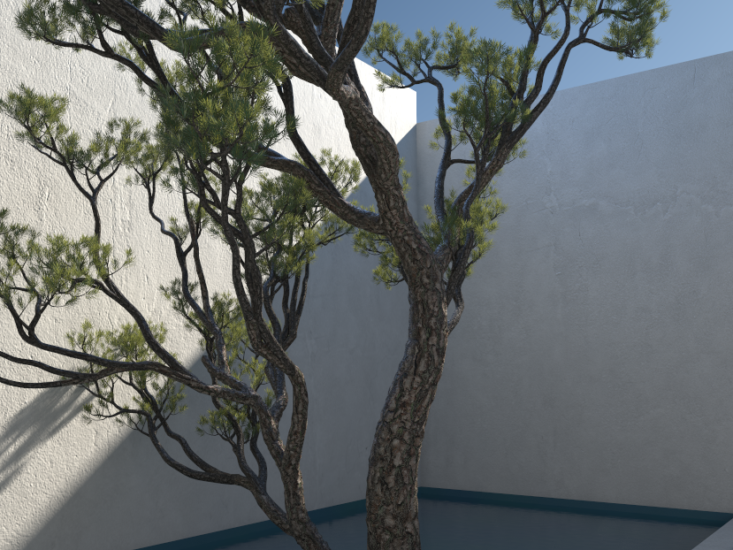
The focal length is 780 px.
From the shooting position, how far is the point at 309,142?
16.3ft

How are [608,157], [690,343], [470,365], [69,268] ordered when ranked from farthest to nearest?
1. [470,365]
2. [608,157]
3. [690,343]
4. [69,268]

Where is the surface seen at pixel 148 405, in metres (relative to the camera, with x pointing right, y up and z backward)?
(-0.92, -0.55, -3.24)

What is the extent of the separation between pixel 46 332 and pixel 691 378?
3.66 meters

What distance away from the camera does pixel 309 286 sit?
484 centimetres

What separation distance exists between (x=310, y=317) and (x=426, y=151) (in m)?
1.87

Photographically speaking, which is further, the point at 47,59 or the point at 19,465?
the point at 47,59

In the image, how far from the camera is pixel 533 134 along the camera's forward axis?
5.53 metres

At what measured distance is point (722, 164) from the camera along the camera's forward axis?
15.8 ft

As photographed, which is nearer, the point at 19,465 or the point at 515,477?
the point at 19,465

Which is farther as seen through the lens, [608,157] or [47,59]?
[608,157]

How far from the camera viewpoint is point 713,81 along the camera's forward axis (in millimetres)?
4895

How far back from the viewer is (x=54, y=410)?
332cm

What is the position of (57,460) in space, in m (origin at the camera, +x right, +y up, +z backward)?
(-1.33, -0.80, -3.30)

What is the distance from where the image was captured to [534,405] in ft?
17.4

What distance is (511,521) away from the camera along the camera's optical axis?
15.0 ft

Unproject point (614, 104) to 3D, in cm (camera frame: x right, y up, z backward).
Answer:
(162, 111, -523)

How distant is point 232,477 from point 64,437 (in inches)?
32.9

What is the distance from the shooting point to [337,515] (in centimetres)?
479

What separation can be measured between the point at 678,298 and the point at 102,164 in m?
3.56

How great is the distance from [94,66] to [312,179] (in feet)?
5.24

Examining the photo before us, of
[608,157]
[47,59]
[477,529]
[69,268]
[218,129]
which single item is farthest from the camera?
[608,157]

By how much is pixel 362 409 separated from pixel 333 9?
3219mm
